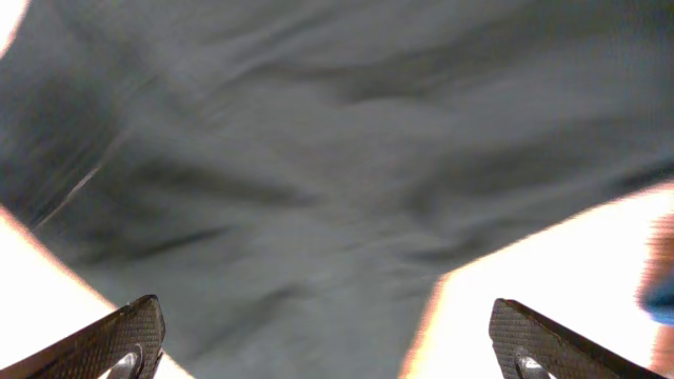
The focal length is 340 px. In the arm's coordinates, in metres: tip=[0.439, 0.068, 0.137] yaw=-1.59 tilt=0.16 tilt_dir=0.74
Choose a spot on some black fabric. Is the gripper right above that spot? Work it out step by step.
Black fabric: pixel (275, 154)
Spot straight below the gripper: (358, 175)
Error right in the image ≈ -0.057 m
Error up in the image ≈ 0.012 m
Image right, in the arm's axes = (cos(yaw), sin(yaw)) = (cos(-1.59), sin(-1.59)) = (-0.019, -1.000)
Image up, in the arm's axes = (-sin(yaw), cos(yaw)) = (1.000, -0.019)
Move = error right × image right + error up × image up = -0.057 × (-0.019, -1.000) + 0.012 × (1.000, -0.019) = (0.013, 0.057) m
Target = tip + move = (0.439, 0.068) + (0.013, 0.057) = (0.452, 0.125) m
Length of the move = √(0.013² + 0.057²) = 0.058 m
Lined up (within 0.02 m)? 0.058 ≥ 0.02, so no
